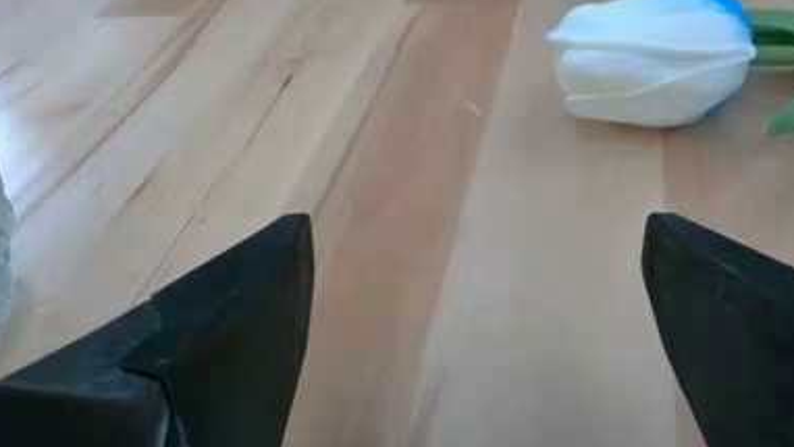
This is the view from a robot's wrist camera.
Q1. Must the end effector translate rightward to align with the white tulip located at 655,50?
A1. yes

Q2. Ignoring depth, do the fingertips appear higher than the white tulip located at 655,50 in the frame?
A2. No.

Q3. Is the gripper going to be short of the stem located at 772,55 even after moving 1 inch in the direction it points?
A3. yes

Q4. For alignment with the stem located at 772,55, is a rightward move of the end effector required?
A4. yes

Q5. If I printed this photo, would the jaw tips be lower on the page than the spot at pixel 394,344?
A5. No.

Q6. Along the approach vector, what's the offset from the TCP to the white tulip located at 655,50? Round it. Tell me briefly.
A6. That'd be 2 inches.

